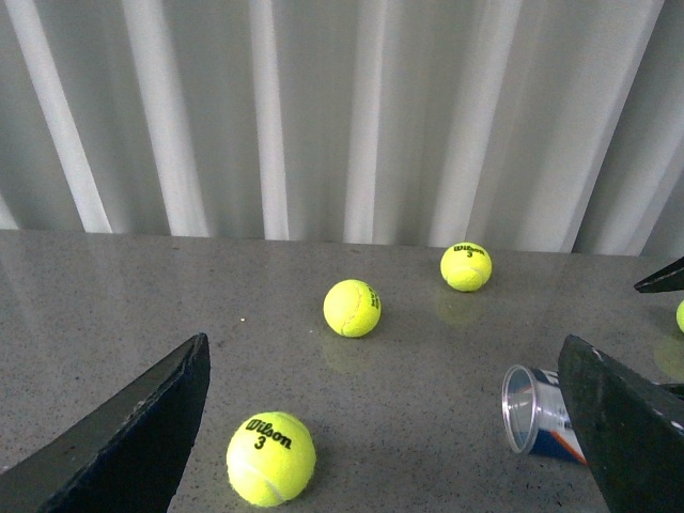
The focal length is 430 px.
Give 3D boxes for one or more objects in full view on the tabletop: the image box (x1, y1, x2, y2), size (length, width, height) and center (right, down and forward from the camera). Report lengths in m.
yellow tennis ball: [227, 411, 316, 507]; [0.059, 0.057, 0.062]; [-0.053, 0.164, 0.323] m

